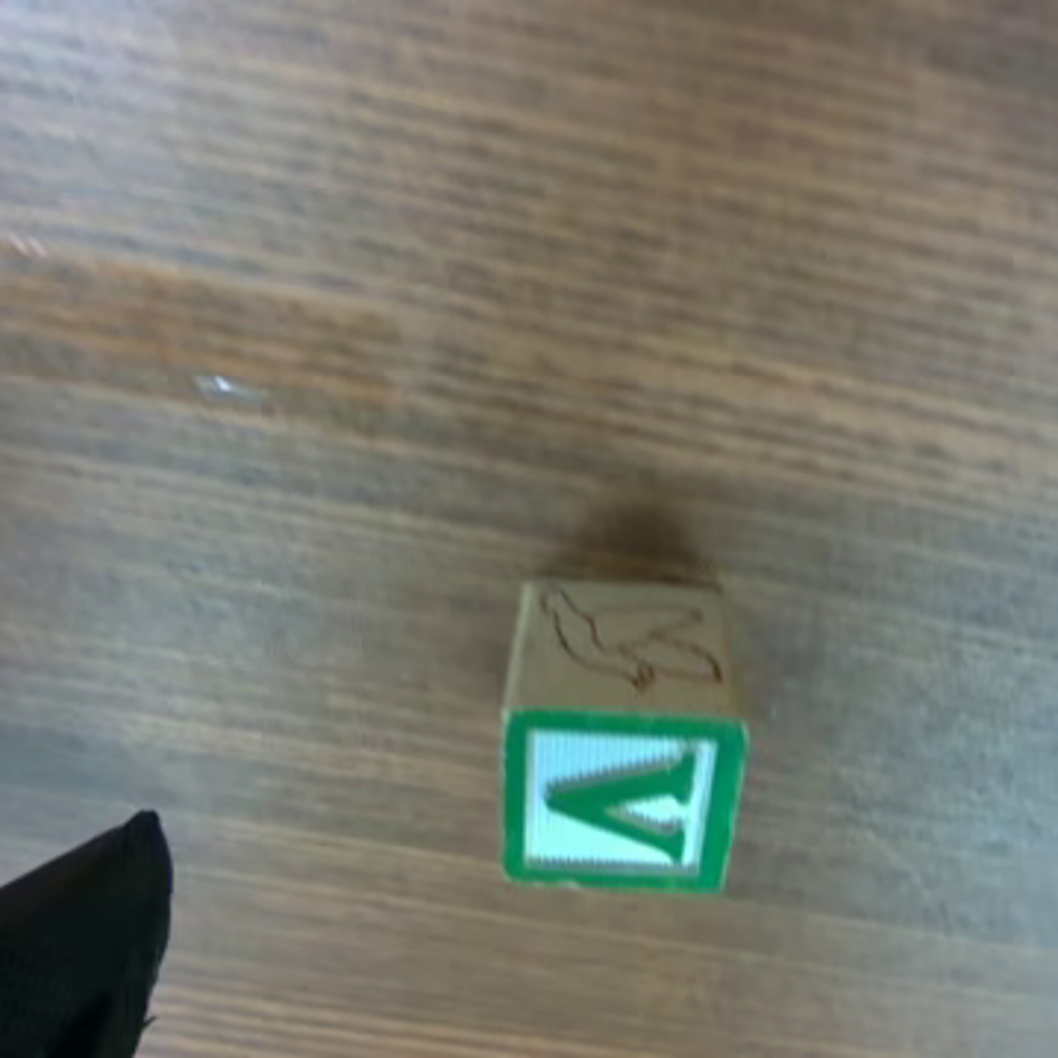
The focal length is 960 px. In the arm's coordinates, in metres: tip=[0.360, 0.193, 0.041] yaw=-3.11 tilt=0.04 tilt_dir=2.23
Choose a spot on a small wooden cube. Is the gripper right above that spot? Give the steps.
Small wooden cube: at (627, 733)
Where the gripper would land: (624, 736)
Error right in the image ≈ 0.001 m
Error up in the image ≈ 0.001 m
Image right, in the arm's axes = (cos(yaw), sin(yaw)) = (cos(-3.11), sin(-3.11)) = (-1.000, -0.032)
Image up, in the arm's axes = (-sin(yaw), cos(yaw)) = (0.032, -1.000)
Move = error right × image right + error up × image up = 0.001 × (-1.000, -0.032) + 0.001 × (0.032, -1.000) = (-0.001, -0.001) m
New position = tip + move = (0.360, 0.193) + (-0.001, -0.001) = (0.359, 0.192) m
Length of the move = √((-0.001)² + (-0.001)²) = 0.001 m
Lined up (within 0.02 m)? 0.001 < 0.02, so yes
